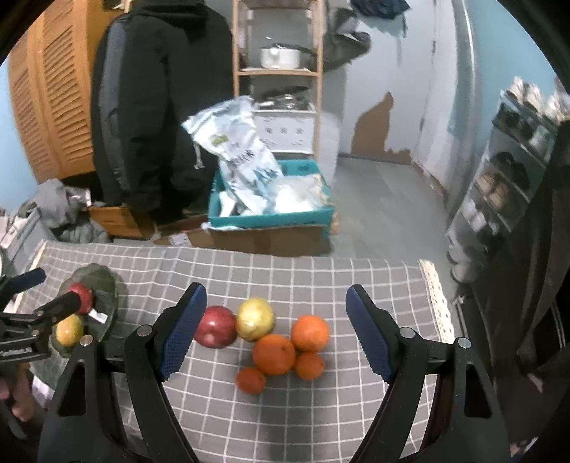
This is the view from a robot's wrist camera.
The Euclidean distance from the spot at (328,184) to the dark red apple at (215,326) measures 115 cm.
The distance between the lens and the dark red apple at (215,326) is 30 cm.
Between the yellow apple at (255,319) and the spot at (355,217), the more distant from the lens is the spot at (355,217).
